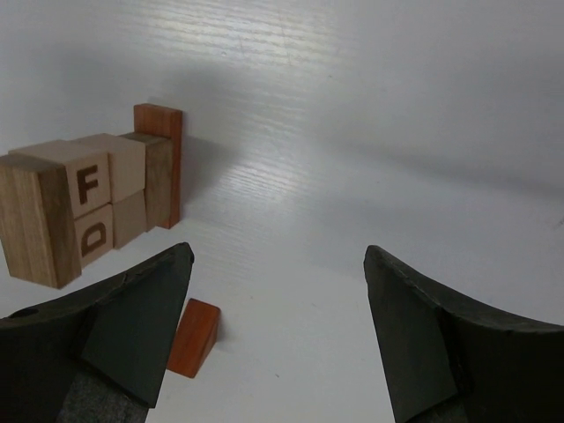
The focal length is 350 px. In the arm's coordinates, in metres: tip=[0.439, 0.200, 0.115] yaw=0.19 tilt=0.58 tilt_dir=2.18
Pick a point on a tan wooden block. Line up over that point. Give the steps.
Tan wooden block: pixel (85, 162)
Going straight down, the gripper lands at: (320, 188)
Offset right in the picture ≈ -0.099 m
Offset up in the picture ≈ 0.033 m
Picture right, in the arm's axes = (cos(yaw), sin(yaw)) = (cos(0.19), sin(0.19)) = (0.982, 0.189)
Picture up, in the arm's axes = (-sin(yaw), cos(yaw)) = (-0.189, 0.982)
Move = offset right × picture right + offset up × picture up = -0.099 × (0.982, 0.189) + 0.033 × (-0.189, 0.982) = (-0.103, 0.014) m
Goal = tip + move = (0.439, 0.200) + (-0.103, 0.014) = (0.336, 0.214) m
Length of the move = √((-0.103)² + 0.014²) = 0.104 m
Lined up to begin with (within 0.02 m)? 0.104 ≥ 0.02, so no
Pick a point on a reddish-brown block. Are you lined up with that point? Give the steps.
Reddish-brown block: pixel (196, 334)
Going straight down, the gripper lands at: (320, 188)
Offset right in the picture ≈ -0.099 m
Offset up in the picture ≈ -0.132 m
Picture right, in the arm's axes = (cos(yaw), sin(yaw)) = (cos(0.19), sin(0.19)) = (0.982, 0.189)
Picture up, in the arm's axes = (-sin(yaw), cos(yaw)) = (-0.189, 0.982)
Move = offset right × picture right + offset up × picture up = -0.099 × (0.982, 0.189) + (-0.132) × (-0.189, 0.982) = (-0.072, -0.148) m
Goal = tip + move = (0.439, 0.200) + (-0.072, -0.148) = (0.367, 0.052) m
Length of the move = √((-0.072)² + (-0.148)²) = 0.165 m
Lined up (within 0.02 m)? 0.165 ≥ 0.02, so no
